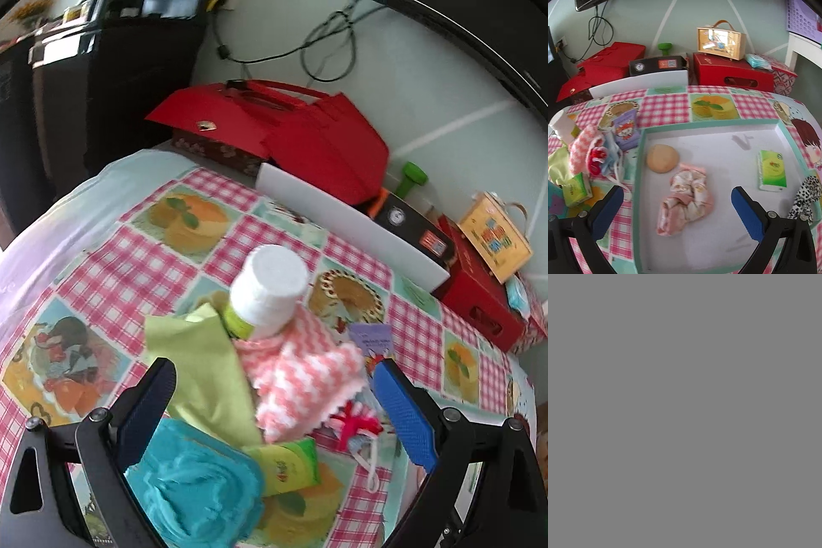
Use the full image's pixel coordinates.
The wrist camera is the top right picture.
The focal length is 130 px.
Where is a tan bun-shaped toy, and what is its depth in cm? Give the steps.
Pixel: (662, 158)
Opposite edges: (646, 156), (679, 161)
Size in the image = sqrt((679 - 646)**2 + (161 - 156)**2) = 33 px
True size ~ 5.2 cm
Distance from the camera = focal length * true size / size in the image = 130 * 5.2 / 33 = 20.5 cm
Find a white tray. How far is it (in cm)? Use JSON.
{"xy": [640, 169], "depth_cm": 19.1}
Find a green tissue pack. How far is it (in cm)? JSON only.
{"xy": [772, 170], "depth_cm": 15.5}
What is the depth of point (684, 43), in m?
0.50
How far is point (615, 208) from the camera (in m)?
0.09
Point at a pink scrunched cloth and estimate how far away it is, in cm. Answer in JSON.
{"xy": [687, 198], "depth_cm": 15.0}
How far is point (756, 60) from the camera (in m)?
0.36
